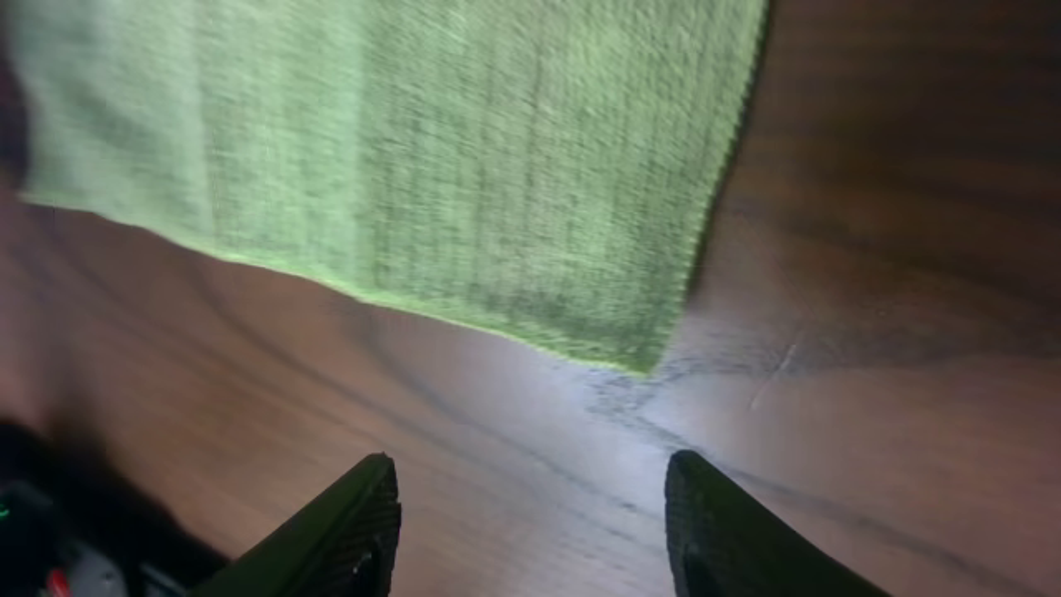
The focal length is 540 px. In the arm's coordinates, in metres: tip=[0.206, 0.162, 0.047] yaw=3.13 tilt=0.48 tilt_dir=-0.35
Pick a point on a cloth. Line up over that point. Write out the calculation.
Cloth: pixel (451, 156)
Going straight down, the gripper lands at: (622, 373)
Offset right in the image ≈ -0.053 m
Offset up in the image ≈ 0.055 m
Image right, in the arm's axes = (cos(yaw), sin(yaw)) = (cos(3.13), sin(3.13)) = (-1.000, 0.012)
Image up, in the arm's axes = (-sin(yaw), cos(yaw)) = (-0.012, -1.000)
Move = offset right × image right + offset up × image up = -0.053 × (-1.000, 0.012) + 0.055 × (-0.012, -1.000) = (0.052, -0.056) m
New position = tip + move = (0.206, 0.162) + (0.052, -0.056) = (0.258, 0.106) m
Distance to move = √(0.052² + (-0.056)²) = 0.076 m
Lined up before moving (within 0.02 m)? 0.076 ≥ 0.02, so no
